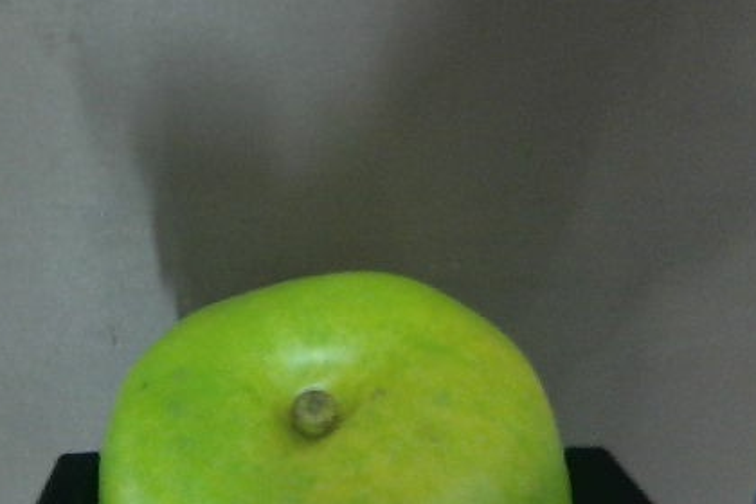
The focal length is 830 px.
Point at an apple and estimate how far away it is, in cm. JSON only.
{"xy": [328, 438], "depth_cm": 12.5}
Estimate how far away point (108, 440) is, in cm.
13.7
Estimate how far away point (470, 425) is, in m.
0.123
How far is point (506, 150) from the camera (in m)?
0.162
